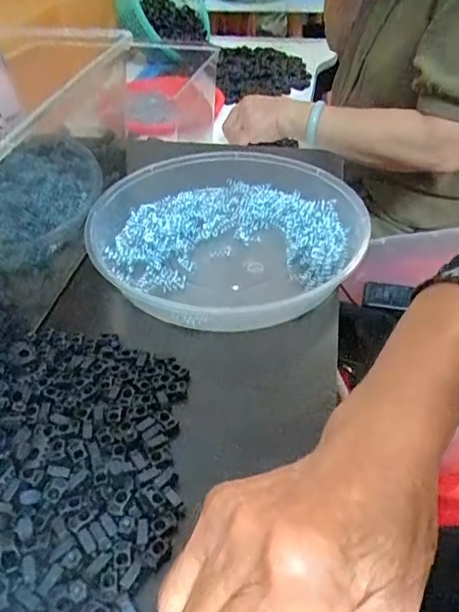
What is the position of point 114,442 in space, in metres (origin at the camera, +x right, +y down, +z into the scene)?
(-0.069, 0.082, 0.296)

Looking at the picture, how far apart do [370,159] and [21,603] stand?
658 mm

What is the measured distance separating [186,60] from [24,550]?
3.345 ft

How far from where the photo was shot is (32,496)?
269 mm

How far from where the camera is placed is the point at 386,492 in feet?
0.557

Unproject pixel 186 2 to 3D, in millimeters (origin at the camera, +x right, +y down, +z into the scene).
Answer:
(-103, -719, 1161)

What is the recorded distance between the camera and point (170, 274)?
413 millimetres

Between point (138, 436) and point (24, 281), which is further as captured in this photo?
point (24, 281)

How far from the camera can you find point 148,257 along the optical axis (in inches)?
16.72

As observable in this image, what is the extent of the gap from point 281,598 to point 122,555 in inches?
5.19

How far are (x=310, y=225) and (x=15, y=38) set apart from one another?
2.714ft

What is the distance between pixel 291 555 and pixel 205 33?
1267 millimetres

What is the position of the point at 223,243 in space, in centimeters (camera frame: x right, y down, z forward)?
(-0.6, -5.7, 44.6)

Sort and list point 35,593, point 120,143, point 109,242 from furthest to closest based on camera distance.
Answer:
point 120,143, point 109,242, point 35,593

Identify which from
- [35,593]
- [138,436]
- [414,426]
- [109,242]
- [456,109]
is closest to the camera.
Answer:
[414,426]

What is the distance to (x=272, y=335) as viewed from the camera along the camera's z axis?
0.374 m

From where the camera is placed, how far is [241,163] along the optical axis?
50.9cm

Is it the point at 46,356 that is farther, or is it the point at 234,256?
the point at 234,256

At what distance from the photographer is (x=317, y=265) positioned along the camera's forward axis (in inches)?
16.13

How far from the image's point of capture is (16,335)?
34.5 centimetres

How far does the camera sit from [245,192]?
0.495 meters

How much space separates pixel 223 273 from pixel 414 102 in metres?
0.437
